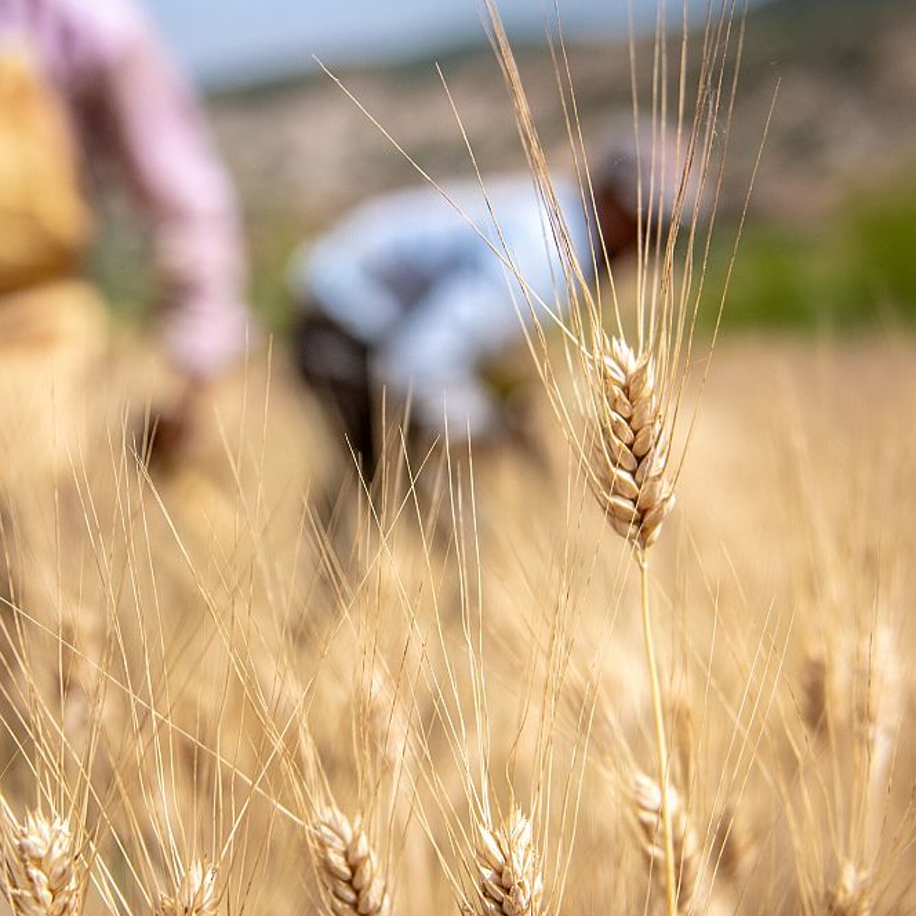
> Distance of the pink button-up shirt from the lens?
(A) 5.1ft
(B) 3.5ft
(A)
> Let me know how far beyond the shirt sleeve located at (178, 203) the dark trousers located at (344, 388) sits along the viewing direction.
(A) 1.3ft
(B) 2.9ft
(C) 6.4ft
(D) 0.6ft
(B)
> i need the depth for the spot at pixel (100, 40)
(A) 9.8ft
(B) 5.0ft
(B)
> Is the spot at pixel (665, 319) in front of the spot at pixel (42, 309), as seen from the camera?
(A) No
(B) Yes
(B)
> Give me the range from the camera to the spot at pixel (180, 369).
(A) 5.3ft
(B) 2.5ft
(A)
